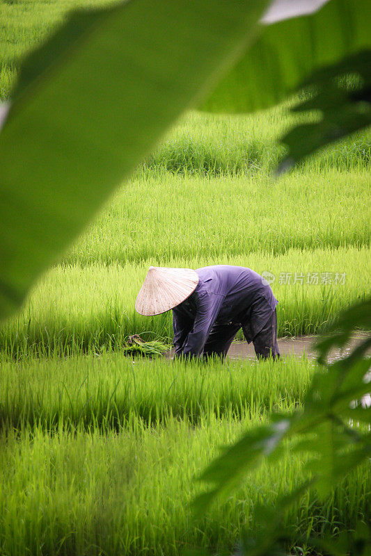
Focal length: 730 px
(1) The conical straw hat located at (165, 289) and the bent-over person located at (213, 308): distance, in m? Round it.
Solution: I get 0.4 meters.
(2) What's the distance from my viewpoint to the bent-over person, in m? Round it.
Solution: About 4.8 meters.
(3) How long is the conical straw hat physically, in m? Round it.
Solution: Estimated 0.4 meters.
